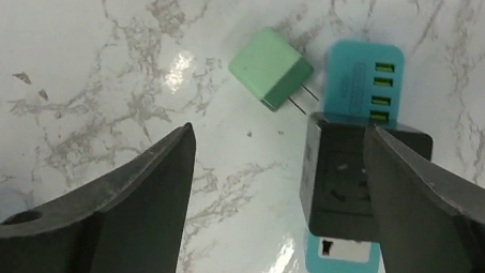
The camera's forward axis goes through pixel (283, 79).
**What is the 3D position of the teal power strip relative to the camera, given as x, y, z in cm with axes x forward, y left, z up?**
(27.1, -5.1, -0.6)

